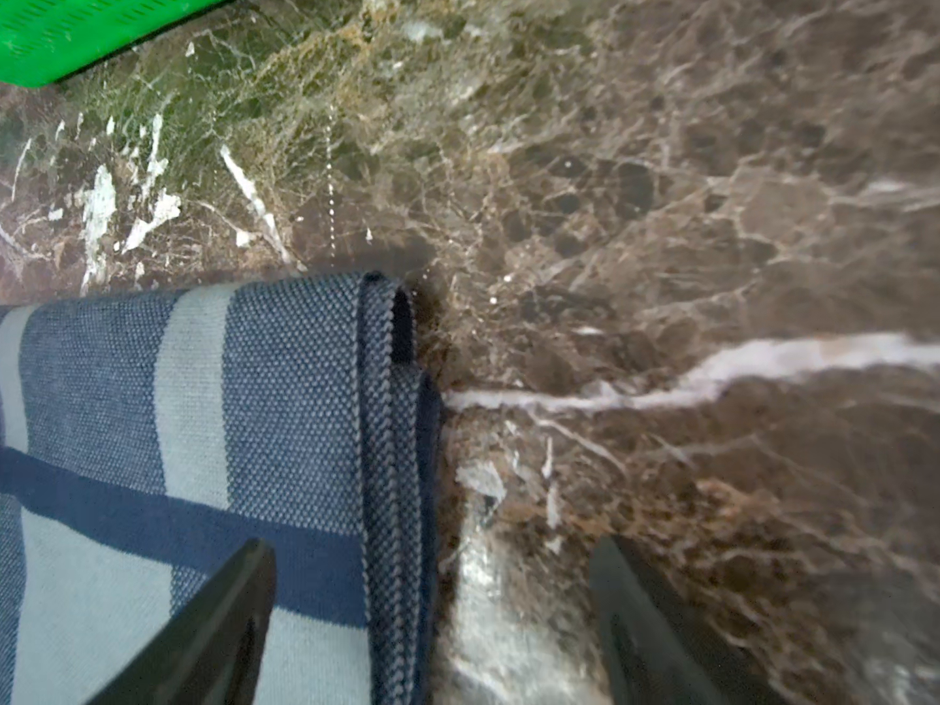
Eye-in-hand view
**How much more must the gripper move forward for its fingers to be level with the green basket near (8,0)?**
14.9 centimeters.

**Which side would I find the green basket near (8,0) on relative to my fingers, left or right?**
Left.

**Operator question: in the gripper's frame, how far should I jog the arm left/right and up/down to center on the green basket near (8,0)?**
Left by 17.4 centimeters / up by 11.5 centimeters.

